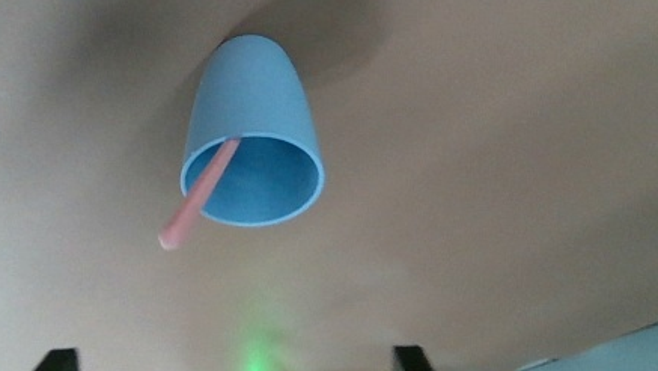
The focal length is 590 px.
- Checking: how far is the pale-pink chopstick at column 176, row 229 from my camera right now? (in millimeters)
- Roughly 276 mm from the viewpoint.
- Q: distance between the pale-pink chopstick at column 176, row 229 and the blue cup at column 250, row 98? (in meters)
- Roughly 0.082 m.
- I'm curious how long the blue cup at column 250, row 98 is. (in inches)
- About 4.5 in, I think.
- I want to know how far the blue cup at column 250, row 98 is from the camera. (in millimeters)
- The blue cup at column 250, row 98 sits about 314 mm away.
